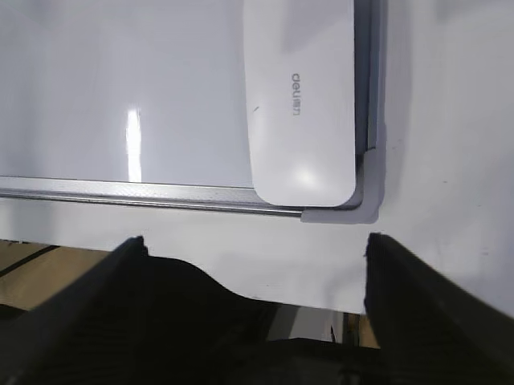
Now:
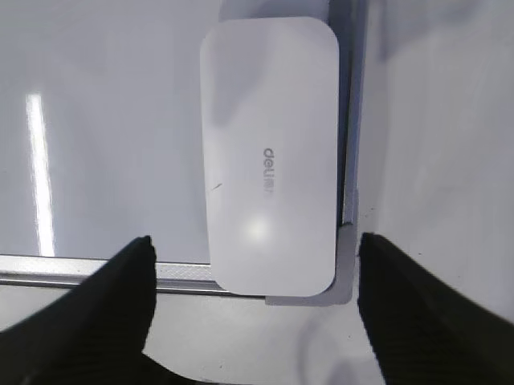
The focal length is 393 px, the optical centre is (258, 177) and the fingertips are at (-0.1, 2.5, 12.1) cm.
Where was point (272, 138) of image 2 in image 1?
[298, 65]
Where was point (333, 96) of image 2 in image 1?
[349, 26]
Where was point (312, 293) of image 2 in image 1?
[337, 203]
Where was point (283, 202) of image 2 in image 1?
[309, 122]
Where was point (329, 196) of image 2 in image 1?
[347, 112]
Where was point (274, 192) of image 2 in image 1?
[301, 111]
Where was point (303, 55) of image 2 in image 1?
out of view
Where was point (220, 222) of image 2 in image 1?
[258, 140]
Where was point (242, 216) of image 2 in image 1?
[275, 134]
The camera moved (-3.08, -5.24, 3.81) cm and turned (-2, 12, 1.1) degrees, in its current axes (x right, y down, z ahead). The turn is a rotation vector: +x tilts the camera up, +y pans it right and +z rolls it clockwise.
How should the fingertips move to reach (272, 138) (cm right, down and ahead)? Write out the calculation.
Same point in image 1: (298, 65)
Lens distortion: small
With the camera's turn undone = (298, 65) rotated by (2, -12, -1.1) degrees = (213, 50)
Parallax in y = 50 − 138 = -88 px
Pixels from centre = 50 − 177 = -127 px
Depth = (focal length × move down − pixels from centre × move ahead) ÷ parallax = (393 × (-5.24) − (-127) × 3.81) ÷ (-88) = (-2059.32 − (-483.87)) ÷ (-88) = -1575.45 ÷ (-88) = 17.9 cm
Right of the camera = (x − centre x) × depth ÷ focal length = (272 − 258) × 17.9 ÷ 393 = 0.6 cm
Down from the camera = (y − centre y) × depth ÷ focal length = (138 − 177) × 17.9 ÷ 393 = -1.8 cm
From the fingertips = (right, down, depth) − fingertips = (0.6, -1.8, 17.9) − (-0.1, 2.5, 12.1) = (0.7, -4.3, 5.8) cm
Between the fingers? no
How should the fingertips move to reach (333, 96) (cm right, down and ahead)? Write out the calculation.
Same point in image 1: (349, 26)
Lens distortion: small
With the camera's turn undone = (349, 26) rotated by (2, -12, -1.1) degrees = (263, 13)
Parallax in y = 13 − 96 = -83 px
Pixels from centre = 13 − 177 = -164 px
Depth = (focal length × move down − pixels from centre × move ahead) ÷ parallax = (393 × (-5.24) − (-164) × 3.81) ÷ (-83) = (-2059.32 − (-624.84)) ÷ (-83) = -1434.48 ÷ (-83) = 17.3 cm
Right of the camera = (x − centre x) × depth ÷ focal length = (333 − 258) × 17.3 ÷ 393 = 3.3 cm
Down from the camera = (y − centre y) × depth ÷ focal length = (96 − 177) × 17.3 ÷ 393 = -3.6 cm
From the fingertips = (right, down, depth) − fingertips = (3.3, -3.6, 17.3) − (-0.1, 2.5, 12.1) = (3.4, -6.1, 5.2) cm
Between the fingers? no
